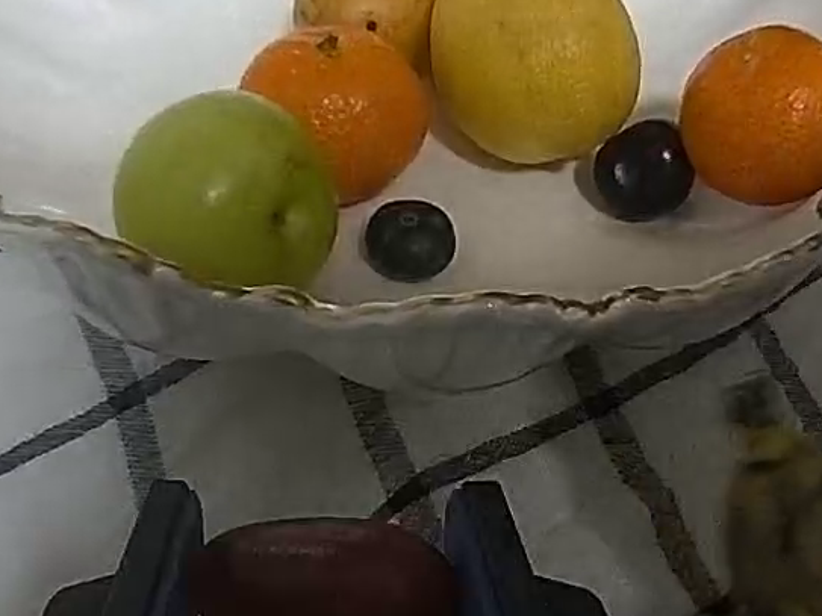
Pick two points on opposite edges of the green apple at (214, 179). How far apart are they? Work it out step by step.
Physical size ~ 4.7 cm
Endpoints: (134, 137), (332, 242)
Size in pixels = sqrt((332 - 134)**2 + (242 - 137)**2) = 224 px
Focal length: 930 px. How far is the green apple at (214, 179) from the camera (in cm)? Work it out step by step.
Distance from the camera = focal length * physical size / size in pixels = 930 * 4.7 / 224 = 19.5 cm
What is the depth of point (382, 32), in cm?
24.8
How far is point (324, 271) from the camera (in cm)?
22.1
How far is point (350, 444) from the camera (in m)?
0.203
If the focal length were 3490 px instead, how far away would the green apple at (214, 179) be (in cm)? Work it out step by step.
Distance from the camera = focal length * physical size / size in pixels = 3490 * 4.7 / 224 = 73.2 cm
